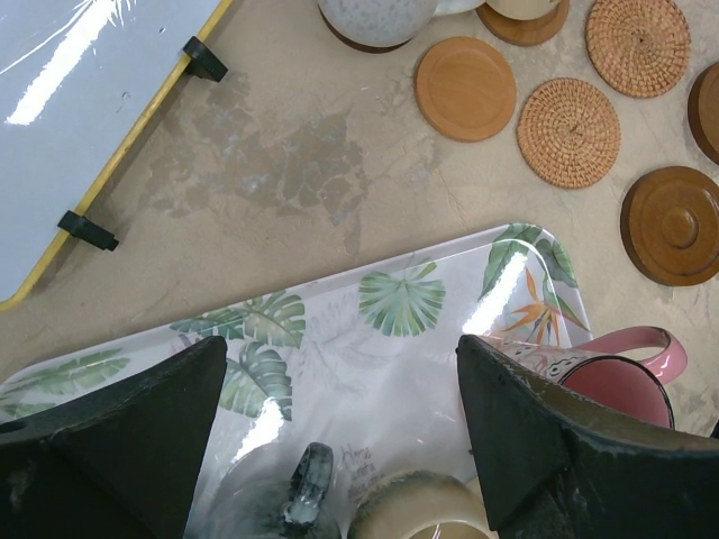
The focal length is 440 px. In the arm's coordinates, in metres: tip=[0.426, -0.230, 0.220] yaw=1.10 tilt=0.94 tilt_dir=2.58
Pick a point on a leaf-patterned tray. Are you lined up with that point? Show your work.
Leaf-patterned tray: pixel (318, 347)
Going straight down, the gripper lands at: (320, 331)
Offset right in the picture ~ -0.002 m
Offset up in the picture ~ -0.012 m
Picture right, in the arm's axes = (cos(yaw), sin(yaw)) = (cos(1.10), sin(1.10)) = (0.454, 0.891)
Picture up, in the arm's axes = (-sin(yaw), cos(yaw)) = (-0.891, 0.454)
Move = offset right * picture right + offset up * picture up = -0.002 * (0.454, 0.891) + (-0.012) * (-0.891, 0.454) = (0.010, -0.007) m
Goal = tip + move = (0.426, -0.230) + (0.010, -0.007) = (0.436, -0.237) m
Distance to move = sqrt(0.010**2 + (-0.007)**2) = 0.012 m
Lined up (within 0.02 m)? 0.012 < 0.02, so yes
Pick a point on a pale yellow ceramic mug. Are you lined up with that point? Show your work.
Pale yellow ceramic mug: pixel (420, 504)
Going straight down, the gripper lands at: (320, 331)
Offset right in the picture ~ 0.059 m
Offset up in the picture ~ -0.103 m
Picture right, in the arm's axes = (cos(yaw), sin(yaw)) = (cos(1.10), sin(1.10)) = (0.454, 0.891)
Picture up, in the arm's axes = (-sin(yaw), cos(yaw)) = (-0.891, 0.454)
Move = offset right * picture right + offset up * picture up = 0.059 * (0.454, 0.891) + (-0.103) * (-0.891, 0.454) = (0.119, 0.006) m
Goal = tip + move = (0.426, -0.230) + (0.119, 0.006) = (0.545, -0.224) m
Distance to move = sqrt(0.119**2 + 0.006**2) = 0.119 m
Lined up (within 0.02 m)? 0.119 >= 0.02, so no
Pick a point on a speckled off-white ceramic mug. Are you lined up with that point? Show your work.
Speckled off-white ceramic mug: pixel (373, 23)
Going straight down, the gripper lands at: (320, 331)
Offset right in the picture ~ 0.033 m
Offset up in the picture ~ 0.218 m
Picture right, in the arm's axes = (cos(yaw), sin(yaw)) = (cos(1.10), sin(1.10)) = (0.454, 0.891)
Picture up, in the arm's axes = (-sin(yaw), cos(yaw)) = (-0.891, 0.454)
Move = offset right * picture right + offset up * picture up = 0.033 * (0.454, 0.891) + 0.218 * (-0.891, 0.454) = (-0.179, 0.128) m
Goal = tip + move = (0.426, -0.230) + (-0.179, 0.128) = (0.247, -0.102) m
Distance to move = sqrt((-0.179)**2 + 0.128**2) = 0.220 m
Lined up (within 0.02 m)? 0.220 >= 0.02, so no
